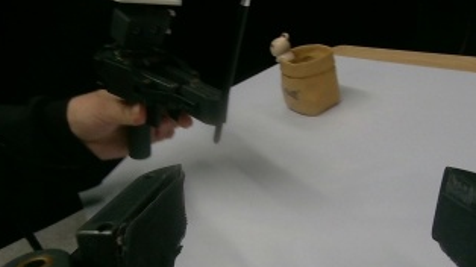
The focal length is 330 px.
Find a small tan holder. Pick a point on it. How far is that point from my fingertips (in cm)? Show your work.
Where the fingertips would meet: pixel (302, 194), depth: about 11.2 cm
Small tan holder: pixel (308, 79), depth: about 42.5 cm
Ahead = object depth - fingertip depth = 42.5 - 11.2 = 31.3 cm
Right of the fingertips: about 3.3 cm
Down from the fingertips: about -12.6 cm
Distance = sqrt(ahead^2 + right^2 + down^2) = sqrt(31.3^2 + 3.3^2 + (-12.6)^2) = 33.9 cm
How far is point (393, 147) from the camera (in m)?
0.351
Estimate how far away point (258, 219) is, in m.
0.316
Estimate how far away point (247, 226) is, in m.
0.311
